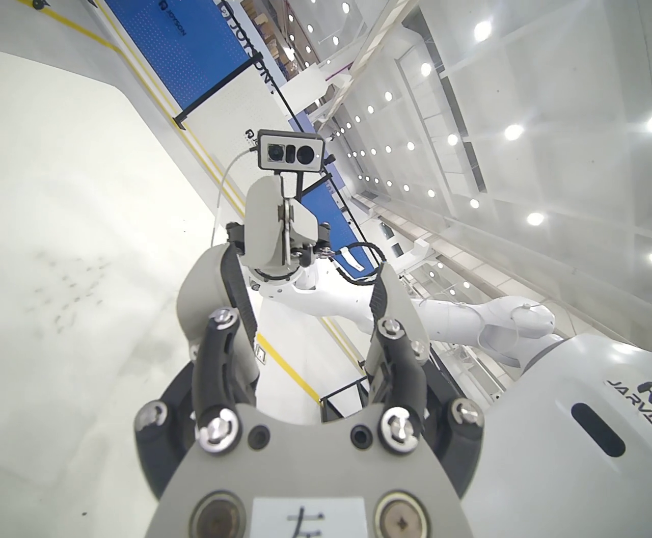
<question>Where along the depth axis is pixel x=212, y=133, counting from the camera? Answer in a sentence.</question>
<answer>Seen from the camera, pixel x=212, y=133 lies at a depth of 2.78 m.</answer>
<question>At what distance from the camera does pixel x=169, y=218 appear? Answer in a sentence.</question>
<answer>The camera's distance to pixel x=169, y=218 comes out to 0.46 m.</answer>
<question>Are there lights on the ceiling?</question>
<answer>Yes, many.</answer>
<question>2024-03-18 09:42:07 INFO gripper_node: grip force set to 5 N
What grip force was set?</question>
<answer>5 N</answer>
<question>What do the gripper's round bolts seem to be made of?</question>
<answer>Shiny metal</answer>
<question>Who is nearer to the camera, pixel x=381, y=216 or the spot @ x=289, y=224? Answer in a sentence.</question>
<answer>Of the two, pixel x=381, y=216 and the spot @ x=289, y=224, the one nearest the camera is the spot @ x=289, y=224.</answer>
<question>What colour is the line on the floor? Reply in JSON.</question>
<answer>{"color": "yellow"}</answer>
